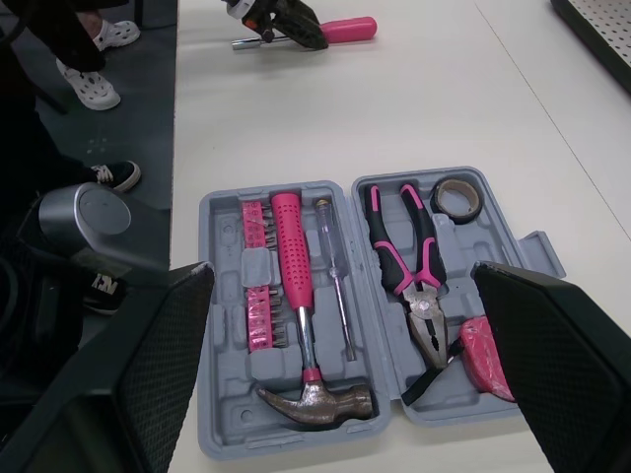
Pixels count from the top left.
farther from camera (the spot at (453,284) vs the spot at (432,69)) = the spot at (432,69)
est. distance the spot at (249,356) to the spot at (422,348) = 4.6 inches
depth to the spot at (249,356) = 10.2 inches
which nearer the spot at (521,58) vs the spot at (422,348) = the spot at (422,348)
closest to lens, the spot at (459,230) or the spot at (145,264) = the spot at (459,230)
